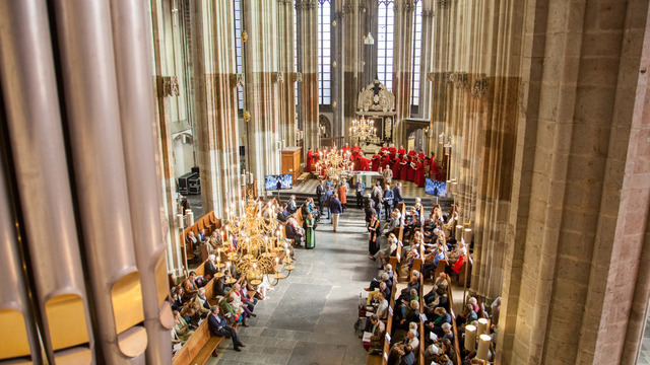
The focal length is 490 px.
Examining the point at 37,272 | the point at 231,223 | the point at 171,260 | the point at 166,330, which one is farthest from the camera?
the point at 171,260

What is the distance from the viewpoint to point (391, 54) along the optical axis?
36344mm

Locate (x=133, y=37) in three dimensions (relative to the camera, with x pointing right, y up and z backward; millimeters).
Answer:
(-1339, 1019, -3412)

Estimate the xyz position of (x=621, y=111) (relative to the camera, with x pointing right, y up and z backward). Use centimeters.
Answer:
(300, 73, -495)

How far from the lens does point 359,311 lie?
12.8 metres

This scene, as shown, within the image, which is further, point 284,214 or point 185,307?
point 284,214

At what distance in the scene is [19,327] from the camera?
121 inches

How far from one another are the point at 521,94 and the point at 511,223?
1.65m

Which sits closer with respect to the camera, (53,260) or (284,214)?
(53,260)

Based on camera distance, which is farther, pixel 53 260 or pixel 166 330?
pixel 166 330

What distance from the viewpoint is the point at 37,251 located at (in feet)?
10.1

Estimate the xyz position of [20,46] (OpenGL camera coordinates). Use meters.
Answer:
(-1.77, 0.80, -2.84)

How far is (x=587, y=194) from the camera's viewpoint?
5316 mm

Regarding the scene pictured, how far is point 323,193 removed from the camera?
21656mm

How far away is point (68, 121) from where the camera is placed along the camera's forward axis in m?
3.14

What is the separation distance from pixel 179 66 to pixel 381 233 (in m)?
16.4

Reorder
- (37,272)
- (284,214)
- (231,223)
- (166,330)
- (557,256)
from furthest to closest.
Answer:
1. (284,214)
2. (231,223)
3. (557,256)
4. (166,330)
5. (37,272)

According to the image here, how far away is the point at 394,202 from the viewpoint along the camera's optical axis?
2122 cm

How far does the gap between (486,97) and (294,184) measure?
1417 centimetres

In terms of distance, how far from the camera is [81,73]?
3109mm

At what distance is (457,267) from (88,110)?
1262 centimetres

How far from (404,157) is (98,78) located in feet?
80.4

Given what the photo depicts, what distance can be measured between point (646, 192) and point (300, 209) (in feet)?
49.6
